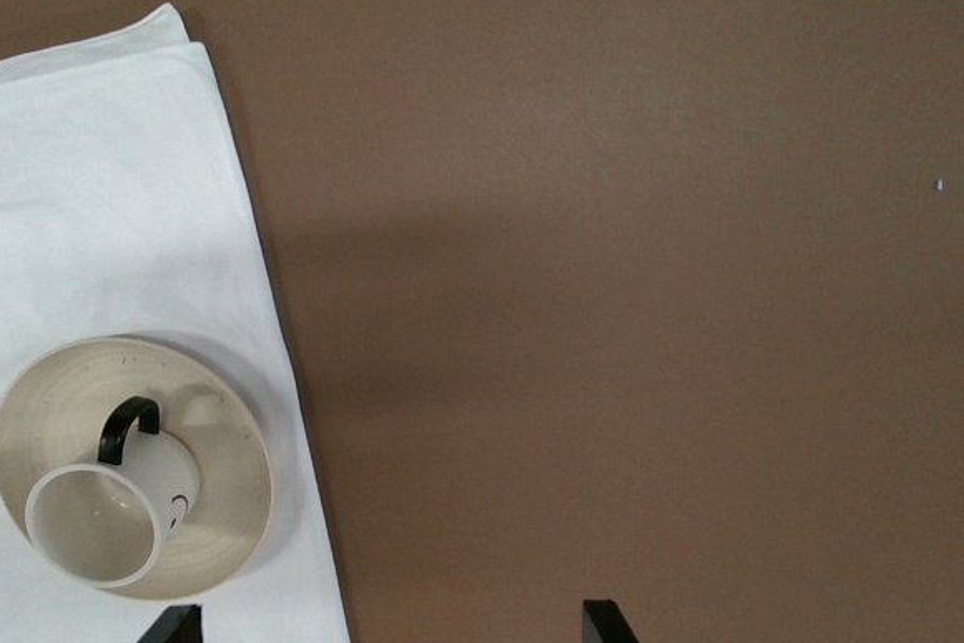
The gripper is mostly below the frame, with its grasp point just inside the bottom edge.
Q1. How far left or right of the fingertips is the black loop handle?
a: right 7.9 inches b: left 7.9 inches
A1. b

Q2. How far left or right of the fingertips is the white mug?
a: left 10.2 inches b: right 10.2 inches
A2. a

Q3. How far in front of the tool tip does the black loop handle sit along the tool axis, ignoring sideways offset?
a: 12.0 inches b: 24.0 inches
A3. a

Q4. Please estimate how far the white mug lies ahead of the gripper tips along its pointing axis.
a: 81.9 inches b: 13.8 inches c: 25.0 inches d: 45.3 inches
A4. b

